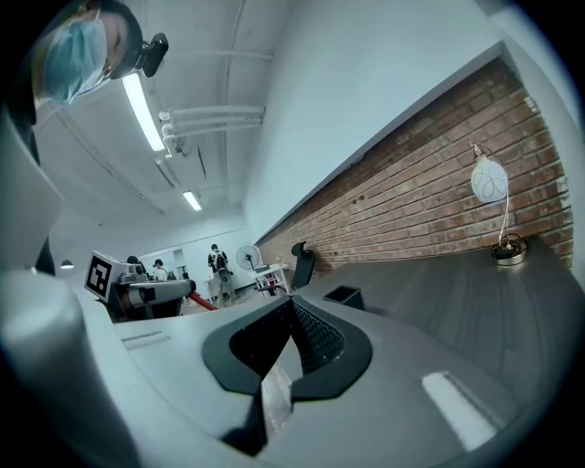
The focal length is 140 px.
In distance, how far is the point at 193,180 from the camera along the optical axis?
7.569 ft

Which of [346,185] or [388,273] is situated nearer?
[388,273]

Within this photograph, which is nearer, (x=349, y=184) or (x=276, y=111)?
(x=349, y=184)

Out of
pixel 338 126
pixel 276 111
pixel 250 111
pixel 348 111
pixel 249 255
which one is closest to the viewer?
pixel 348 111

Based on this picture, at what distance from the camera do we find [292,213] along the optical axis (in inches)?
70.23

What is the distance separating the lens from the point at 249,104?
136.6 cm

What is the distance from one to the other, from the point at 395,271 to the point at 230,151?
9.636 ft

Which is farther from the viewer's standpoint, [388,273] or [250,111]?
[250,111]

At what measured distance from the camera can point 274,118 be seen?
4.250 ft

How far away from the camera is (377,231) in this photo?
2.638 feet

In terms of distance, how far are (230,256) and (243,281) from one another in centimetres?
91.6

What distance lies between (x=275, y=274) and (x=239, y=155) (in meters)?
2.518

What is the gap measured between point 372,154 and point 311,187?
0.526 m

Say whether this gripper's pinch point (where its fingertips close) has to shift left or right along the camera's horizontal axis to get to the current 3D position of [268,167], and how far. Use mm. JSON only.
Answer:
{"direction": "left", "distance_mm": 343}

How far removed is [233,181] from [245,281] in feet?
9.886

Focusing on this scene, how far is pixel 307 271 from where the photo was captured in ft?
4.286

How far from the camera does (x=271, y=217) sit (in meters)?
2.164

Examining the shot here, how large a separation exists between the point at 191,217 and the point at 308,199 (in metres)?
4.414

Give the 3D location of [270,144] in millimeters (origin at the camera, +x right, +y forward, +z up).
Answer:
(-296, 1559, 1040)

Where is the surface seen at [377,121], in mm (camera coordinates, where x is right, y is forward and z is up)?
(392, 494, 505)

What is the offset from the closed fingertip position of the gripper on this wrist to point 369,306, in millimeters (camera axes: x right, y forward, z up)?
(284, 319, -234)

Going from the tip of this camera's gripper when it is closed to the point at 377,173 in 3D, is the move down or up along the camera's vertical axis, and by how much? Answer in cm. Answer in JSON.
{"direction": "up", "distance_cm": 37.7}

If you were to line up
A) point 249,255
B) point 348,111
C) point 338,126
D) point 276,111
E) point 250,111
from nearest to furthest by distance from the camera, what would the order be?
point 348,111 → point 338,126 → point 276,111 → point 250,111 → point 249,255

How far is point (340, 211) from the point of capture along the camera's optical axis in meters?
1.056

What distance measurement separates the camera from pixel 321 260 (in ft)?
4.783

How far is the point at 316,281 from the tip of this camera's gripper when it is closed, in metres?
0.889

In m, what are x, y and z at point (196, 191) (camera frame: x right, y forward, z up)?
(-2.542, 3.088, 0.952)
